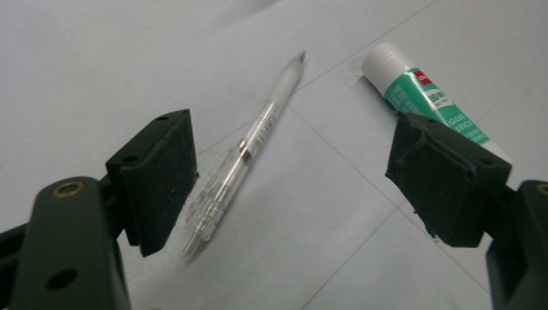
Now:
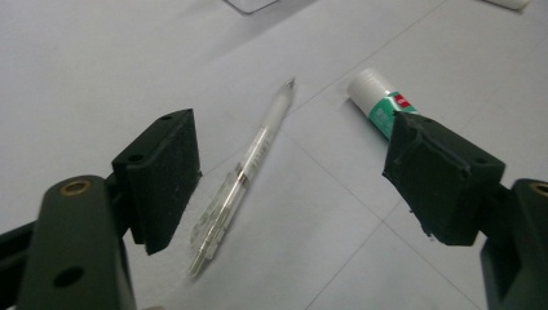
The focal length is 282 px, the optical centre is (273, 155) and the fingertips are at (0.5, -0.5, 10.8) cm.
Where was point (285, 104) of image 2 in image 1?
[293, 80]
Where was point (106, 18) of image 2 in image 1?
out of view
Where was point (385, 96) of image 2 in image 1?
[405, 71]
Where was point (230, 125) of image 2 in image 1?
[234, 99]
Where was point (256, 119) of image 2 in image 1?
[262, 94]
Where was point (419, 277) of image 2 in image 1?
[435, 268]
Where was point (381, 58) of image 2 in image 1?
[399, 35]
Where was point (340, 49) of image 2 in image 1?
[355, 25]
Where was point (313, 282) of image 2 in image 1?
[319, 270]
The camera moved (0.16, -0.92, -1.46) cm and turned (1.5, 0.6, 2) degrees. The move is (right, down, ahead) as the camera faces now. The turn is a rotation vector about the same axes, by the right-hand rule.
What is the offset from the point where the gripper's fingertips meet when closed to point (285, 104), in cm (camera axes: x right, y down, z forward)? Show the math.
In image 1: (293, 80)
Lens distortion: small
Without the rotation = (293, 80) rotated by (-1.5, -0.6, -2) degrees = (287, 87)
Shift in y = 87 − 104 = -17 px
Pixels from centre = 87 − 155 = -68 px
Depth = (focal length × move down − pixels from centre × move ahead) / shift = (282 × (-0.92) − (-68) × (-1.46)) / (-17) = (-259.44 − 99.28) / (-17) = -358.72 / (-17) = 21.1 cm
Right of the camera = (x − centre x) × depth / focal length = (285 − 273) × 21.1 / 282 = 0.9 cm
Down from the camera = (y − centre y) × depth / focal length = (104 − 155) × 21.1 / 282 = -3.8 cm
From the fingertips = (right, down, depth) − fingertips = (0.9, -3.8, 21.1) − (0.5, -0.5, 10.8) = (0.4, -3.3, 10.3) cm
Would closing now pinch that exact spot? no
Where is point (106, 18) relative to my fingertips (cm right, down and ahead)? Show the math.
In image 1: out of view, so can't triangulate
Depth by eye ≈ 24.5 cm
Right of the camera ≈ -14.7 cm
Down from the camera ≈ -12.0 cm
From the fingertips = (right, down, depth) − fingertips = (-14.7, -12.0, 24.5) − (0.5, -0.5, 10.8) = (-15.2, -11.5, 13.7) cm
Would closing now pinch that exact spot? no
